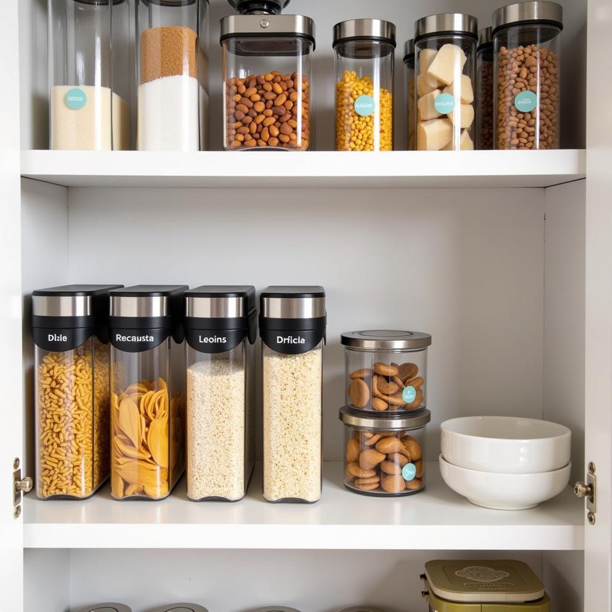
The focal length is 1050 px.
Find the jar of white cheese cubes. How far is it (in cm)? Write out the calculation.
Location: (444, 81)
Edges: (443, 150), (447, 13)
Size in the image = √((447 - 443)² + (150 - 13)²) = 137 px
Physical size ≈ 16.8 cm
Depth = focal length · physical size / size in the image = 1050 · 16.8 / 137 = 128.8 cm
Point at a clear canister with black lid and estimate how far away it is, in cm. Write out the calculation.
Location: (221, 389)
Edges: (219, 498), (221, 287)
Size in the image = √((221 - 219)² + (498 - 287)²) = 211 px
Physical size ≈ 25.9 cm
Depth = focal length · physical size / size in the image = 1050 · 25.9 / 211 = 128.9 cm
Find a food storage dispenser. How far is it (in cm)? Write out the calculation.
Location: (147, 389)
Edges: (145, 498), (149, 286)
Size in the image = √((149 - 145)² + (498 - 286)²) = 212 px
Physical size ≈ 26.0 cm
Depth = focal length · physical size / size in the image = 1050 · 26.0 / 212 = 128.8 cm
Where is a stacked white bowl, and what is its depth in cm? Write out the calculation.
Location: (505, 460)
Edges: (440, 455), (571, 465)
Size in the image = √((571 - 440)² + (465 - 455)²) = 131 px
Physical size ≈ 15.7 cm
Depth = focal length · physical size / size in the image = 1050 · 15.7 / 131 = 125.8 cm
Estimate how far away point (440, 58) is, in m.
1.280
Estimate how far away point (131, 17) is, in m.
1.363
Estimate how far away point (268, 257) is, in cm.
146.0
